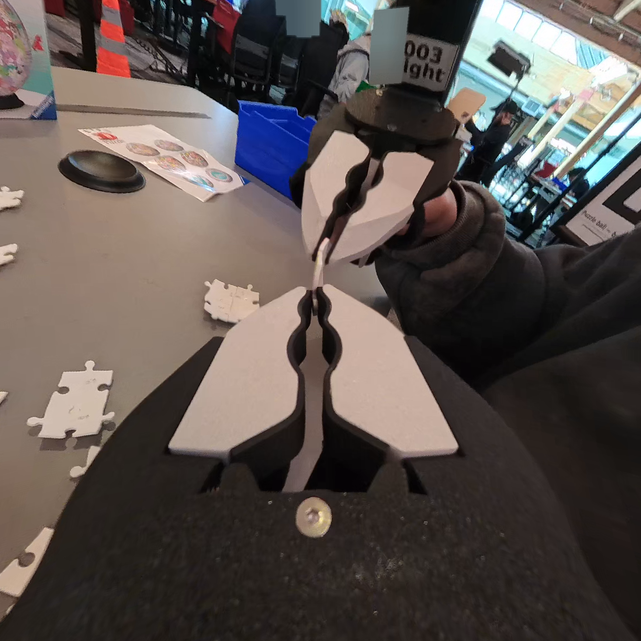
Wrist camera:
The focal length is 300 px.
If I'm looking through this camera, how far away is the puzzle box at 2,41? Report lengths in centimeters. 32.6 centimeters
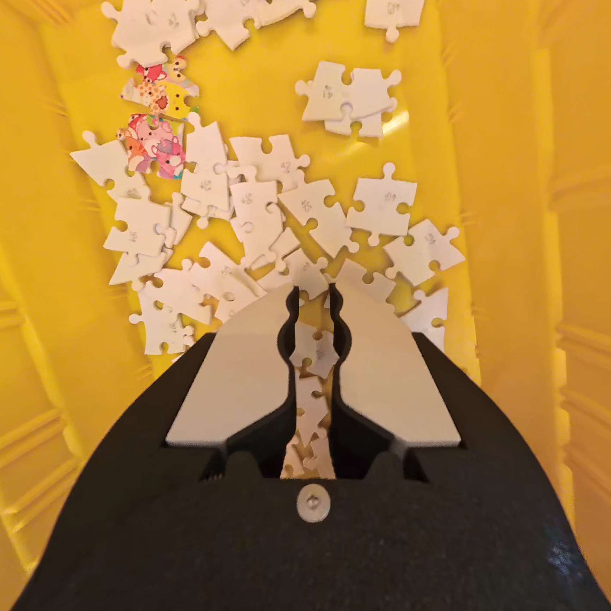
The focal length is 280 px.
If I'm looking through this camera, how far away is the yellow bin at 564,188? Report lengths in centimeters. 8.1 centimeters
